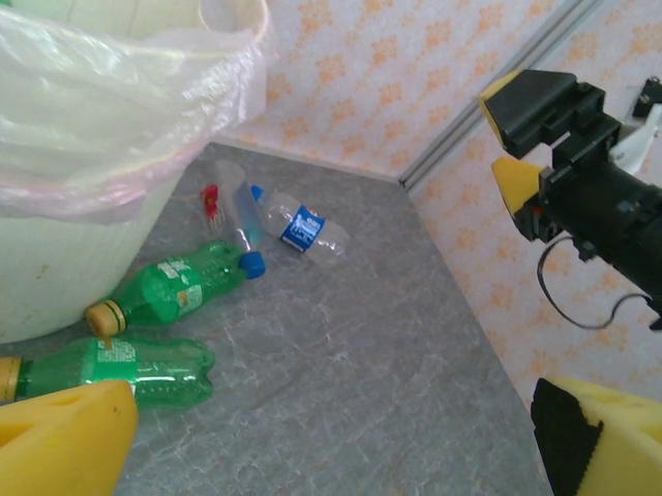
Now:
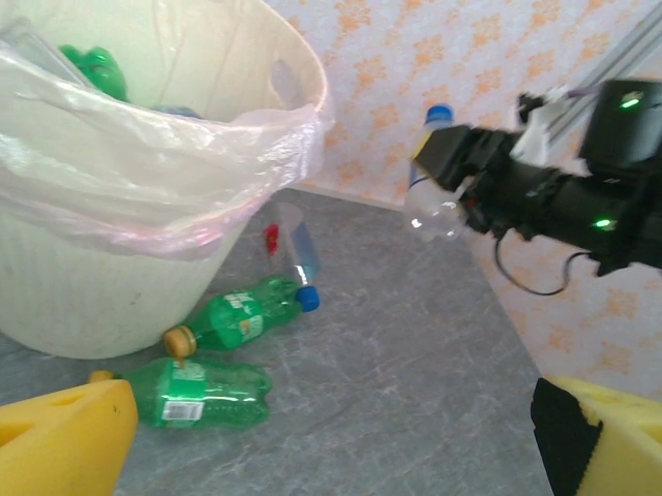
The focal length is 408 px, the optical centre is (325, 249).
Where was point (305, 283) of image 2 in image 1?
[249, 248]
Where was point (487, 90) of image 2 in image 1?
[437, 44]
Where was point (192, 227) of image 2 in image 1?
[105, 183]
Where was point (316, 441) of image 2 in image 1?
[265, 415]
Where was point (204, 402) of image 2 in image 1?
[136, 384]
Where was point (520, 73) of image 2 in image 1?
[471, 26]
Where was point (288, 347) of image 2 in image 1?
[232, 318]
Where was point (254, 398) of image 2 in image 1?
[195, 376]
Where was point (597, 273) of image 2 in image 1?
moved
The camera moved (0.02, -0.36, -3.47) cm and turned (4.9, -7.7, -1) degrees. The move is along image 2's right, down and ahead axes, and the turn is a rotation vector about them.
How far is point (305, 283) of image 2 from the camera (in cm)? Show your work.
Same point in image 1: (249, 248)
Lens distortion: small
With the camera's turn undone = (249, 248) rotated by (-4.9, 7.7, 1) degrees = (304, 282)
Disparity in x = 304 - 305 = -1 px, too small to triangulate
Estimated depth ≈ 52.8 cm
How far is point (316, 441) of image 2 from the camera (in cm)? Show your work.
Same point in image 1: (265, 415)
Lens distortion: small
With the camera's turn undone = (265, 415) rotated by (-4.9, 7.7, 1) degrees = (316, 454)
Disparity in y = 454 - 441 = 13 px
Pixels from centre = 454 - 249 = 205 px
Depth = (focal length * move down - pixels from centre * move ahead) / disparity = (408 * (-0.36) - 205 * (-3.47)) / 13 = (-146.88 - (-711.35)) / 13 = 564.47 / 13 = 43.4 cm
